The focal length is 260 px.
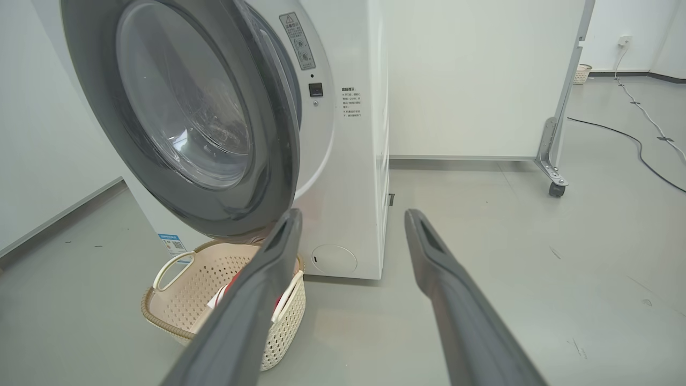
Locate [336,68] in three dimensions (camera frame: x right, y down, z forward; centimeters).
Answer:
(-0.4, -16.6, 35.7)

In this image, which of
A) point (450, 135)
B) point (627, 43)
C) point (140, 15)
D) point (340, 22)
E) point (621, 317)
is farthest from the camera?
point (627, 43)

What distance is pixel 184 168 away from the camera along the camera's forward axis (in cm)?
50.6

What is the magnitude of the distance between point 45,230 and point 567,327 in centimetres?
163.1

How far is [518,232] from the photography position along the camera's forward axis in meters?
0.712

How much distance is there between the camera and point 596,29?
6.390ft

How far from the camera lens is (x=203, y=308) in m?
0.574

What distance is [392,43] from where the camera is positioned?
2.684 feet

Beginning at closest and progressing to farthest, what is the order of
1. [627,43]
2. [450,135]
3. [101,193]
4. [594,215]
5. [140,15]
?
[140,15] → [594,215] → [450,135] → [101,193] → [627,43]

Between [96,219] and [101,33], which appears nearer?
[101,33]

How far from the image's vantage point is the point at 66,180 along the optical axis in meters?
0.955

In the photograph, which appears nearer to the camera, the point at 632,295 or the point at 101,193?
the point at 632,295

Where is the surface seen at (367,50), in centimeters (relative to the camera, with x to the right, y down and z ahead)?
(3.6, -18.2, 33.9)

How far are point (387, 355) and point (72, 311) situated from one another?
76.6 centimetres

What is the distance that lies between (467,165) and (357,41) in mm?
880

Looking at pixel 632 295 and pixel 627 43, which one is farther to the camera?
pixel 627 43

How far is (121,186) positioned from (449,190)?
56.81 inches

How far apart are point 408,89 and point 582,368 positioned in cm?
80.9

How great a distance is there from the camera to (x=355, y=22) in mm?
324

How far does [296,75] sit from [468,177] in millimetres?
808

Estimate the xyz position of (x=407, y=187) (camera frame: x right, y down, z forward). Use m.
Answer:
(0.245, -0.016, 0.956)

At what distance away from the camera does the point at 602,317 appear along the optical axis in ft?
1.593

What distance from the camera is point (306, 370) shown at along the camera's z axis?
46.6cm
